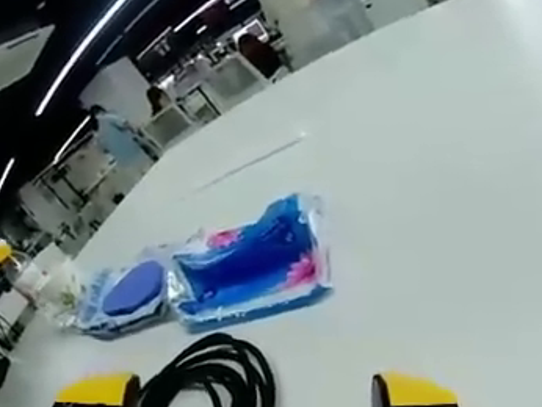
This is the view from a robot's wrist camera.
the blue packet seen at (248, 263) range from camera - 9.7 in
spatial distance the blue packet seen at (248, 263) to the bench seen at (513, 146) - 8.7 in
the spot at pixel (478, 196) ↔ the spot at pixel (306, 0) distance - 105.4 in
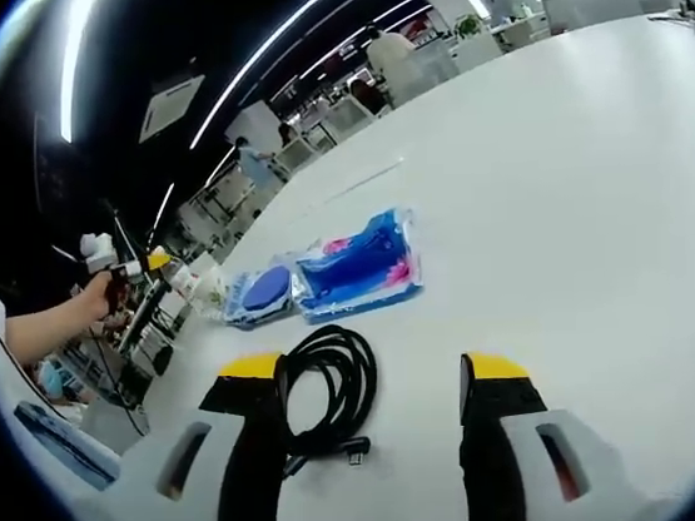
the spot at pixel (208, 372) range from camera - 13.5 in
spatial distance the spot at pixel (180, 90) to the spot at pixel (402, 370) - 151.2 in
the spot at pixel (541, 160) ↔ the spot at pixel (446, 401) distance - 8.6 in
